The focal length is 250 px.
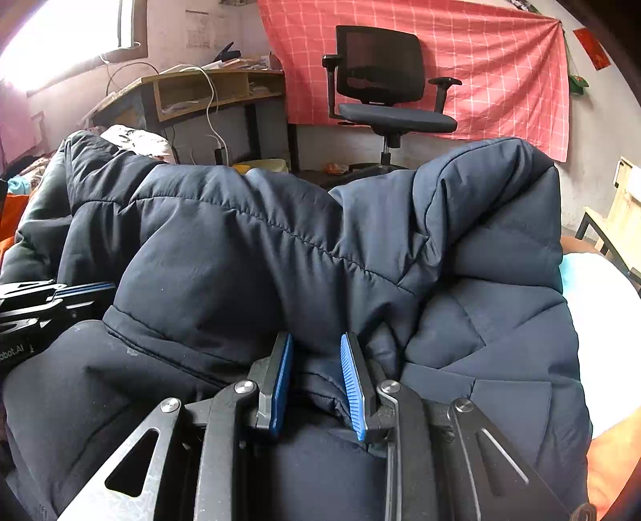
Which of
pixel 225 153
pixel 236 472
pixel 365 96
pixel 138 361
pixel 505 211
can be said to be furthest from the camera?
pixel 365 96

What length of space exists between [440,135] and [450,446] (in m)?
1.55

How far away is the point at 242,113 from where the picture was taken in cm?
132.5

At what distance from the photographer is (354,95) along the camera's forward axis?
1.02 m

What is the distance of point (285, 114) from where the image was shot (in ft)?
4.42

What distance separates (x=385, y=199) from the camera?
138 mm

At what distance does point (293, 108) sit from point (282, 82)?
0.20m

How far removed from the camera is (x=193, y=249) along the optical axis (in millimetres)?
116

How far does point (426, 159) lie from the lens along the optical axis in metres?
1.30

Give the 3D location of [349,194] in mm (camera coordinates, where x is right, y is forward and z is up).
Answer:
(21, 150, 52)

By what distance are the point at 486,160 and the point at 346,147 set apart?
1.51 metres

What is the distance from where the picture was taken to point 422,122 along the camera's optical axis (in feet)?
2.39

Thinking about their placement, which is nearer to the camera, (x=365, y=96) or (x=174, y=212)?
(x=174, y=212)

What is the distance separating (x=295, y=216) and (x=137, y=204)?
10.9 cm

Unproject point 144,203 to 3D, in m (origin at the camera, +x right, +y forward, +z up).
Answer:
(-0.113, 0.127, 0.048)

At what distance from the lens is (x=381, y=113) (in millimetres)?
764

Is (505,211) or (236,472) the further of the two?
(505,211)

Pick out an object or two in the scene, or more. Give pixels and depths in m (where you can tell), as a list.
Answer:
- jacket (240, 249): 0.120 m
- cluttered wooden desk (208, 91): 0.616 m
- black office chair (384, 88): 0.944 m
- red checked cloth (500, 60)
